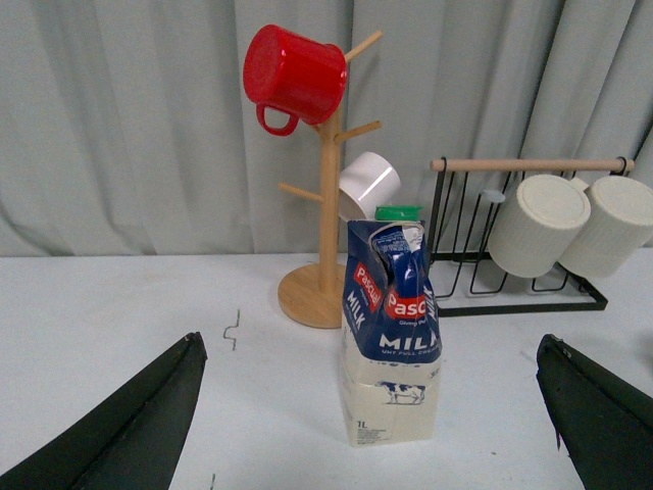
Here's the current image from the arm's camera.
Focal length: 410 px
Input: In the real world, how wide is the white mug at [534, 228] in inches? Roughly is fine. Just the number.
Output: 3
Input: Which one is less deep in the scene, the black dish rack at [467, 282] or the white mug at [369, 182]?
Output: white mug
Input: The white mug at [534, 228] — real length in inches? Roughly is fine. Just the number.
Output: 5
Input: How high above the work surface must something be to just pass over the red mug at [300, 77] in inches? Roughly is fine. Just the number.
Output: 12
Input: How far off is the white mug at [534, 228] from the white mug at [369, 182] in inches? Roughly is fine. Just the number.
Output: 7
